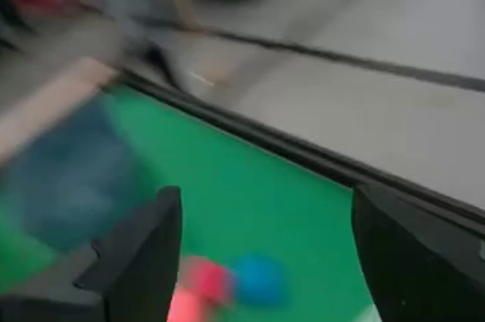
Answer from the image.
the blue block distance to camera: 36.3 cm
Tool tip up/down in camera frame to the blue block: down
